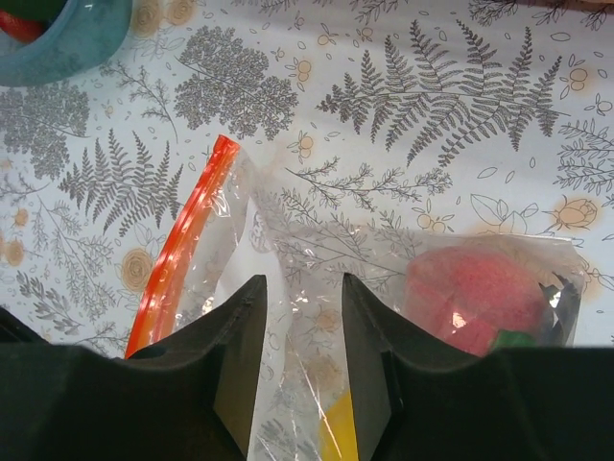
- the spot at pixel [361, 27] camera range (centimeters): 28
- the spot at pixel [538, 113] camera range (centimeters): 23
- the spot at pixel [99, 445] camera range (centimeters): 4
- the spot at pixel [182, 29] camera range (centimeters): 33
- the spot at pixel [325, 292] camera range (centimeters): 28
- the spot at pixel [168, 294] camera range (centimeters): 20
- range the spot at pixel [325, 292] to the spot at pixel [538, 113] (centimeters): 18
